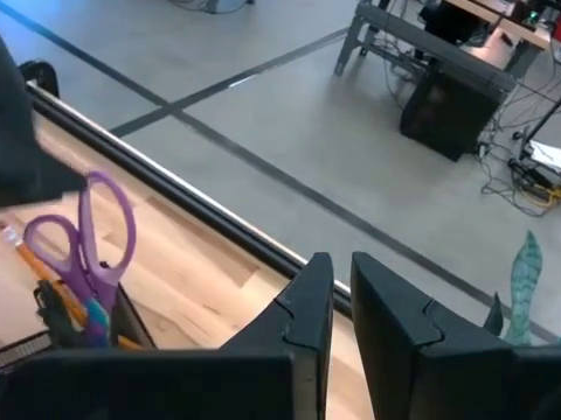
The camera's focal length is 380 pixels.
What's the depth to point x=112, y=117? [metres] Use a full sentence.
In camera coordinates, point x=112, y=117 has a depth of 2.010 m.
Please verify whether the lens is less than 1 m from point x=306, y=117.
No.
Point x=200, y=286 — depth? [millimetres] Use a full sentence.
Looking through the camera, point x=200, y=286 is about 443 mm away.
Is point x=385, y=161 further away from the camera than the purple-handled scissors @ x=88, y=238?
Yes.
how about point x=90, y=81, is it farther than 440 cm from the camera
No.
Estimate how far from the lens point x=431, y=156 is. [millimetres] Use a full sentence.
The range from the camera to point x=431, y=156 is 2538 mm.
